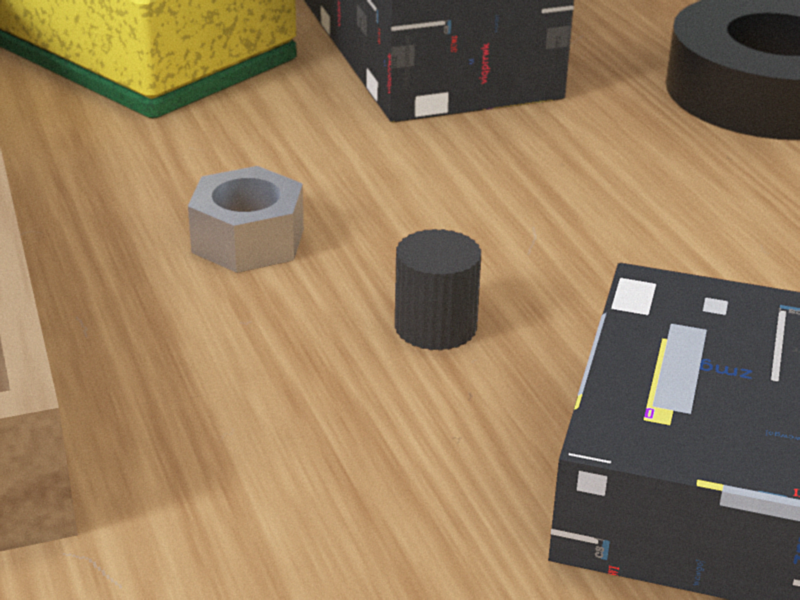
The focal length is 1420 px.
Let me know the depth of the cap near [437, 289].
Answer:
From the look of it, the cap near [437, 289] is 12.2 inches from the camera.
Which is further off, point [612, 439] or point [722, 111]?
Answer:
Of point [612, 439] and point [722, 111], the more distant from the viewpoint is point [722, 111].
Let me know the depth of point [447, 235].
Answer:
From the lens, point [447, 235] is about 12.6 inches away.
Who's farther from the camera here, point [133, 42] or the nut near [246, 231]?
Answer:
Ranking point [133, 42] and the nut near [246, 231] by depth, the farther comes out as point [133, 42].
